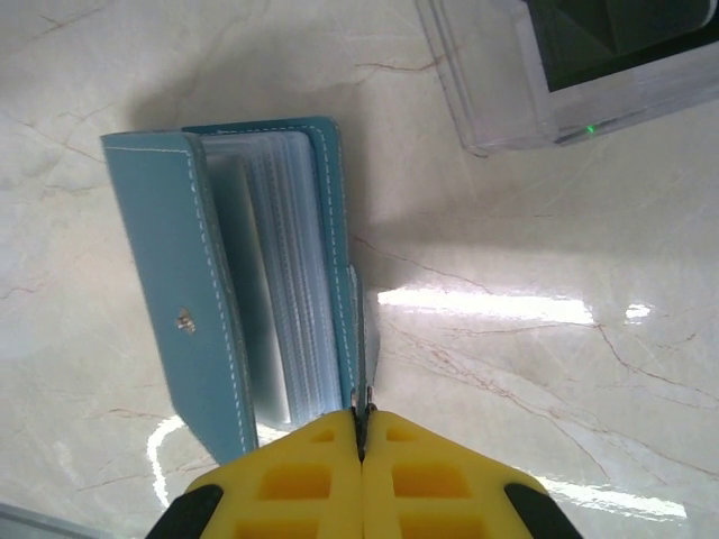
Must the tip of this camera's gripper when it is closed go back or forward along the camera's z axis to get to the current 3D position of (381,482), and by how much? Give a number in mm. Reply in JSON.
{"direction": "back", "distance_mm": 29}

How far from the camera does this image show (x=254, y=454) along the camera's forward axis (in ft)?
0.236

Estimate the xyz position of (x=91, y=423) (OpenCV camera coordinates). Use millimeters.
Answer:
(-132, 77, 221)

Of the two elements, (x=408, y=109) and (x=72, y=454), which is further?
(x=72, y=454)

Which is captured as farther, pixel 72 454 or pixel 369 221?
pixel 72 454

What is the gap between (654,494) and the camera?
0.479 feet

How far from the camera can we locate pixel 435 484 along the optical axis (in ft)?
0.234

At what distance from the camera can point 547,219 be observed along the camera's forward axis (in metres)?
0.124

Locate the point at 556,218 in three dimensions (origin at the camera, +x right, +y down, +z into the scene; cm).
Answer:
(5.7, -1.5, 12.3)

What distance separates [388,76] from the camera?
122 millimetres

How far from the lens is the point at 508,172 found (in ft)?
0.401

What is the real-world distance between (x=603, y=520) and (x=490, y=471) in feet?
0.417

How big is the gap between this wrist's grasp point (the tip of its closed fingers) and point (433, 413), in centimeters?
7.3

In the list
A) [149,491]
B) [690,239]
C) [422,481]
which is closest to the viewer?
[422,481]

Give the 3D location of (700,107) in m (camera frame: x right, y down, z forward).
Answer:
(0.083, -0.039, 0.105)

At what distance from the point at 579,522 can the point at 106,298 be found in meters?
0.204

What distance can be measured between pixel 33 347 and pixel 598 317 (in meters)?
0.243

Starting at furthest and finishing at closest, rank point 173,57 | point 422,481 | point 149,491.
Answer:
point 149,491 → point 173,57 → point 422,481

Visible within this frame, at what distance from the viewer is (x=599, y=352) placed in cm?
13.4

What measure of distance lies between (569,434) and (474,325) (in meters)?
0.050

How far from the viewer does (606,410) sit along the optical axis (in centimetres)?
14.0

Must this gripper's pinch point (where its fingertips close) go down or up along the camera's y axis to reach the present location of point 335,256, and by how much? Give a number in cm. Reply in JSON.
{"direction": "up", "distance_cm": 3.9}

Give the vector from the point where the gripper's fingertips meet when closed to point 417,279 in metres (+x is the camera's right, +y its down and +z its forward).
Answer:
(0.019, -0.033, 0.049)

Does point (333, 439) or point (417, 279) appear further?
point (417, 279)

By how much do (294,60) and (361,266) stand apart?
65 mm

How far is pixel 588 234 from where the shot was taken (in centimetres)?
12.2
